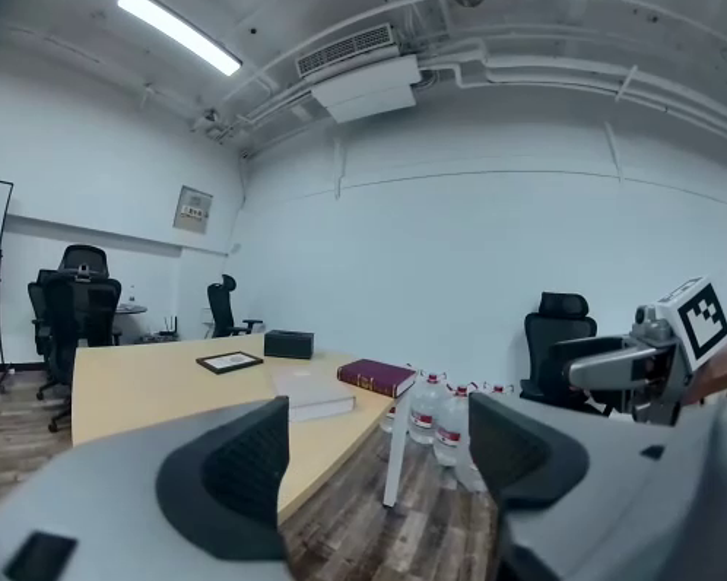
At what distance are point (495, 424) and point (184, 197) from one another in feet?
11.290

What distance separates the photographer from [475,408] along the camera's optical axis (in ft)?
0.272

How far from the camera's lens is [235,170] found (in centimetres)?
282.4

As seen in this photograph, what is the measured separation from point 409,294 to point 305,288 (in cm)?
112.5

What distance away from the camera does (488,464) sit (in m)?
0.061

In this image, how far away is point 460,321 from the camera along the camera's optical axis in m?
1.571

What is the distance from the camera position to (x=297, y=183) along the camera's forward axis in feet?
8.156

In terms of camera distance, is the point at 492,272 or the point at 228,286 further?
the point at 228,286

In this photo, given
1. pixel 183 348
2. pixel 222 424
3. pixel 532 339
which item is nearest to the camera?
pixel 222 424

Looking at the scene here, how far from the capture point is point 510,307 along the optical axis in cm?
140.6

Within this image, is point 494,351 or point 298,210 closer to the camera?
point 494,351

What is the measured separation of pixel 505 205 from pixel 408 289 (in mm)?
1044

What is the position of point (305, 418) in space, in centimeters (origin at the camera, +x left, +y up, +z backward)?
(13.4, -29.1, -45.6)

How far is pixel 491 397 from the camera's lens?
8.1 cm

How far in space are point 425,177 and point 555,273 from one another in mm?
1321

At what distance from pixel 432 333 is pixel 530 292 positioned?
2.641 feet

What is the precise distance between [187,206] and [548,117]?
4.058 meters

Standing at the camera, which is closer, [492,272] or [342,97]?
[492,272]

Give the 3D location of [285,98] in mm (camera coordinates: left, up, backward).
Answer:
(895, 2102, -1897)

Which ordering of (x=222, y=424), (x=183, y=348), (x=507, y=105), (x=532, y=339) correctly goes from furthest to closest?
(x=507, y=105), (x=532, y=339), (x=183, y=348), (x=222, y=424)

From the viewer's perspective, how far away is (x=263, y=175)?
9.309 feet

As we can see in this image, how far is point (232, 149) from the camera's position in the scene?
8.876 ft

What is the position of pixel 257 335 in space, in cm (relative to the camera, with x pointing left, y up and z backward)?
(64.6, -27.1, -126.9)
